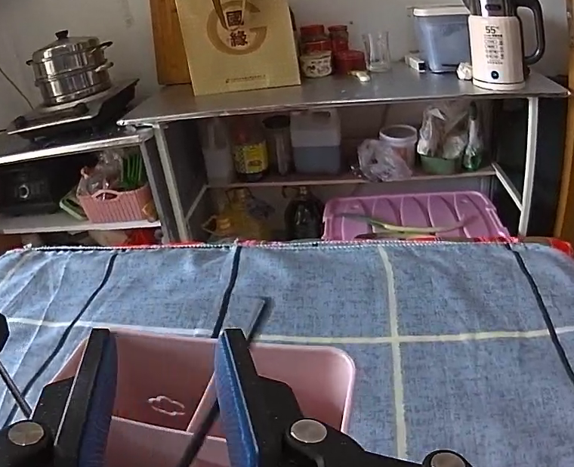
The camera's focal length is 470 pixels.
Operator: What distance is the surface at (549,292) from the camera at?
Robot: 0.43 meters
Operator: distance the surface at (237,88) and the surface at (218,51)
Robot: 0.12 meters
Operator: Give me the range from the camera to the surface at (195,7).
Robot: 1.15 meters
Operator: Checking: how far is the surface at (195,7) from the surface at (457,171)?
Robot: 0.94 meters
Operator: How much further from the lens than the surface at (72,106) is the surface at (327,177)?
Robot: 0.30 meters
